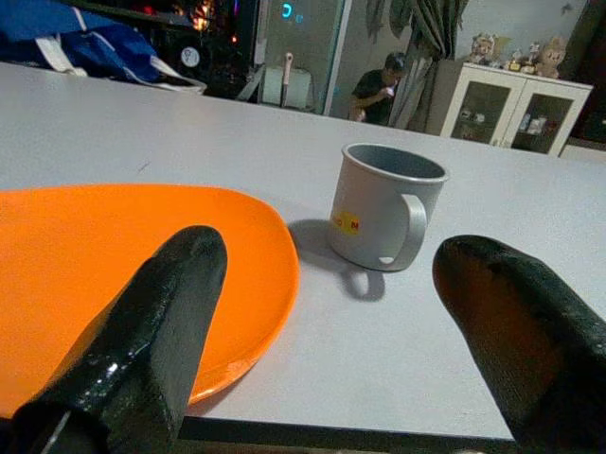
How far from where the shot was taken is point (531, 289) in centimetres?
7.0

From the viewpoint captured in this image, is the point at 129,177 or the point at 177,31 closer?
the point at 129,177

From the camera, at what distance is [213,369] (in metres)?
0.172

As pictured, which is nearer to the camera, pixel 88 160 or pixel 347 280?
pixel 347 280

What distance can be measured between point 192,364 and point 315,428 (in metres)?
0.118

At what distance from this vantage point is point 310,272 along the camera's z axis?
0.279 m

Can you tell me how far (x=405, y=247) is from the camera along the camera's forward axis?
25.3 centimetres

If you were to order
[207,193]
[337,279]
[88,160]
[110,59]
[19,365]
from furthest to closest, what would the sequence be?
1. [110,59]
2. [88,160]
3. [207,193]
4. [337,279]
5. [19,365]

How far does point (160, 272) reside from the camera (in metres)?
0.070

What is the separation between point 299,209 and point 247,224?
77 mm

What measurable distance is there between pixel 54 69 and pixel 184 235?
899 millimetres

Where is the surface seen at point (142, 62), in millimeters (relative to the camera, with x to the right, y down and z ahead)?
(-370, -368, 882)

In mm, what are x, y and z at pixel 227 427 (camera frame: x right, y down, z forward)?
(-33, 89, 166)

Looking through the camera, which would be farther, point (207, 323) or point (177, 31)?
point (177, 31)

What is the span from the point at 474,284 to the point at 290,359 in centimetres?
13.9

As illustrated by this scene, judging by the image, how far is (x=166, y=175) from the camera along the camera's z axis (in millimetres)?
387

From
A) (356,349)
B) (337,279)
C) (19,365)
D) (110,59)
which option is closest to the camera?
(19,365)

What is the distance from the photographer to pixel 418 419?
7.25 inches

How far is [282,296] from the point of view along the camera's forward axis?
22.8cm

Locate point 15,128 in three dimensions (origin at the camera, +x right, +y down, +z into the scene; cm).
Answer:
(-32.4, -10.6, 43.2)

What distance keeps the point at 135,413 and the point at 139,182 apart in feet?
1.120

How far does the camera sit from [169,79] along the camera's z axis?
88.6 centimetres
